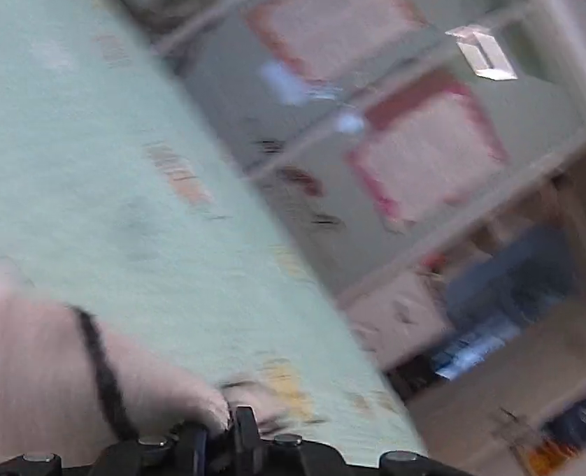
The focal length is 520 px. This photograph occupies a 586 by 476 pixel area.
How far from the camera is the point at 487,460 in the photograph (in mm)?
2465

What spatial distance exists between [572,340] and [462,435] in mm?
884

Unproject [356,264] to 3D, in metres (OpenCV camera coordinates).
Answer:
(0.282, 0.115, 2.309)

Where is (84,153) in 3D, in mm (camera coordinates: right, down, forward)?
(-199, -85, 471)

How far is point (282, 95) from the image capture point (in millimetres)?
2149

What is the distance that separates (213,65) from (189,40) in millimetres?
149

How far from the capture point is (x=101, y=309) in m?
0.33

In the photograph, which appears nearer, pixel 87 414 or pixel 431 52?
pixel 87 414

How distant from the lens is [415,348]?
2.40 meters

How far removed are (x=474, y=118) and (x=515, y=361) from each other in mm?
1583

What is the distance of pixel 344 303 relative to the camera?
92.02 inches

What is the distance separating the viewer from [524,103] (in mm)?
2176

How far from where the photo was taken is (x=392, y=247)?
2300 mm

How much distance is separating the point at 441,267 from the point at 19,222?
7.979 feet

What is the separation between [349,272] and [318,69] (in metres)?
0.90

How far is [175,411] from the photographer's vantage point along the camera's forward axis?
0.12m

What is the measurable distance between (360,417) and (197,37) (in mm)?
1728

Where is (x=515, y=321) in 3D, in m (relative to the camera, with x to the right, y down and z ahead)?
(1.737, 0.599, 3.751)

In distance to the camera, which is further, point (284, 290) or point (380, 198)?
point (380, 198)

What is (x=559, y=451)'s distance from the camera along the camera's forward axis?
234.3cm

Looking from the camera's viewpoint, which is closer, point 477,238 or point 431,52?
point 431,52

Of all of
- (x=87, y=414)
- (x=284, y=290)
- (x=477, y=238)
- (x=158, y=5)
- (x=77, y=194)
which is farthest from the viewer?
(x=477, y=238)

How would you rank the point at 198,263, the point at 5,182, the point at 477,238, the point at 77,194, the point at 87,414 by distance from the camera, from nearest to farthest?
1. the point at 87,414
2. the point at 5,182
3. the point at 77,194
4. the point at 198,263
5. the point at 477,238
